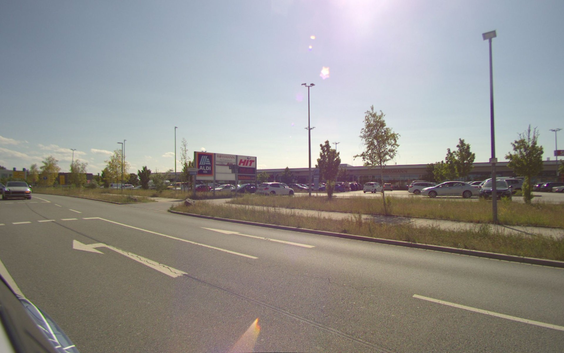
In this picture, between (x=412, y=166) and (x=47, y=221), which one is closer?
(x=47, y=221)

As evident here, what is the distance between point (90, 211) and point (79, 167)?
5234cm

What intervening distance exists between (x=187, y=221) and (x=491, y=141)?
12.5m

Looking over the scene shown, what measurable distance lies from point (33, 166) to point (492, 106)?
92973mm

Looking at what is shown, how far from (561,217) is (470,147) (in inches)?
882

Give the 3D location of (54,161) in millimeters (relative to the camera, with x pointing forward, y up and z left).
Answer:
(68592, 3176, 52261)

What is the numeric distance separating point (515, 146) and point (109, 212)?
23493 mm

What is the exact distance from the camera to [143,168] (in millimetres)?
53613

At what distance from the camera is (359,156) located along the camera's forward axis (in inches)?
626

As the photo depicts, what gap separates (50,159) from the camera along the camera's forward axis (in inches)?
2711

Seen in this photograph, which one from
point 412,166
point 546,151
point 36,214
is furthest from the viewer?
point 412,166

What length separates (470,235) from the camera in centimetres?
879

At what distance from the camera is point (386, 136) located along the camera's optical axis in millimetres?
15594

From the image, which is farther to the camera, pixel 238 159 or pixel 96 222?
pixel 238 159

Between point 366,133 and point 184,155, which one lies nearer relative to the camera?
point 366,133

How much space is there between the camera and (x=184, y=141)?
3350 cm

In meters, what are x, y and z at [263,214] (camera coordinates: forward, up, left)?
(13.90, -1.81, 0.65)

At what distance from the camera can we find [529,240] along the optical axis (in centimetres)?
765

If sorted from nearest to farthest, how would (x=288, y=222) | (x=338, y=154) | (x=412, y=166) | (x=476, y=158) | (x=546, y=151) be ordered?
(x=288, y=222) < (x=546, y=151) < (x=338, y=154) < (x=476, y=158) < (x=412, y=166)

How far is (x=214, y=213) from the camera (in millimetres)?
13907

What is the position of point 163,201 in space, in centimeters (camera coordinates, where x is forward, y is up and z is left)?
(2770, -236, 1083)

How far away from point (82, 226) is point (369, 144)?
44.4 feet

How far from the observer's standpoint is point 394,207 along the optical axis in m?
15.1
